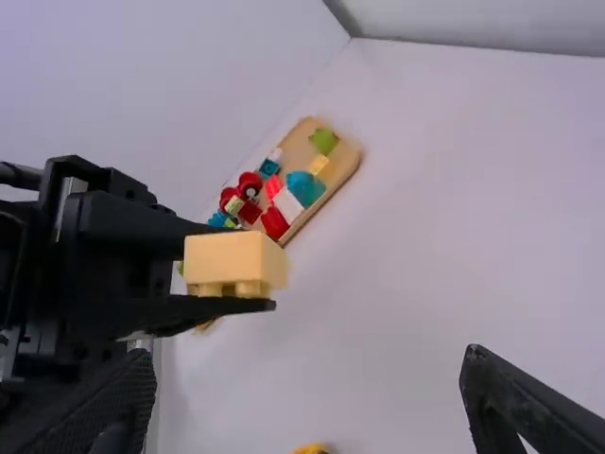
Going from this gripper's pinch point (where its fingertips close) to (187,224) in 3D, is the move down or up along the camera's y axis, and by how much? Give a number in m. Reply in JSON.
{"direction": "up", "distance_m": 0.038}

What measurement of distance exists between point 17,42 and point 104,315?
2.507 ft

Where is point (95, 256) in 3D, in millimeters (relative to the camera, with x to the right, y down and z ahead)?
(-92, 11, 163)

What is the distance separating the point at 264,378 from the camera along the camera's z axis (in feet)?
1.390

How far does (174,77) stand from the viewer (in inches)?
29.74

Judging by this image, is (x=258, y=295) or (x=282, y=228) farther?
(x=282, y=228)

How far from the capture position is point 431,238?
1.194ft

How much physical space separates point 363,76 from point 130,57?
45.2cm

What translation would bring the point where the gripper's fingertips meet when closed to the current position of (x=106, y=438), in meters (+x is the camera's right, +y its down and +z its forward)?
(-0.044, 0.011, -0.014)

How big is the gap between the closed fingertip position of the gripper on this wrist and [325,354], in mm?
298

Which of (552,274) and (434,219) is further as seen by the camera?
(434,219)

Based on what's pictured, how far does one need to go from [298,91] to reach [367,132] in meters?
0.349

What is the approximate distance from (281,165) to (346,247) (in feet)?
1.026

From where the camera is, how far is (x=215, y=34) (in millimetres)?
742

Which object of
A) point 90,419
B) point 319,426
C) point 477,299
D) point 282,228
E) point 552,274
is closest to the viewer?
point 90,419

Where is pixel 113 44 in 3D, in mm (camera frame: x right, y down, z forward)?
(-362, -355, 700)

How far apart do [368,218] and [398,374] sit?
0.637 ft

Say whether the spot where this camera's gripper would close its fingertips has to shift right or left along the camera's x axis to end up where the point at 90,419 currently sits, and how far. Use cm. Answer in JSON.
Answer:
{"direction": "left", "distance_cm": 4.0}

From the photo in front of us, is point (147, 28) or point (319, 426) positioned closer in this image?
point (319, 426)

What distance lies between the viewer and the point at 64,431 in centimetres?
6.2

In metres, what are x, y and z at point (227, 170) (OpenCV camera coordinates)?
(-0.180, -0.143, 0.873)

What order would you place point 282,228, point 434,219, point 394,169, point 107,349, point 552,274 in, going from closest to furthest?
point 107,349
point 552,274
point 434,219
point 394,169
point 282,228

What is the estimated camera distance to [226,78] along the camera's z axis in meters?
0.785

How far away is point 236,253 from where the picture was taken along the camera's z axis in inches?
5.71

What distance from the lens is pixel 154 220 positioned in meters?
0.161

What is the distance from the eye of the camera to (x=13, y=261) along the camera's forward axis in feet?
0.486

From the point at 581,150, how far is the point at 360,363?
10.31 inches
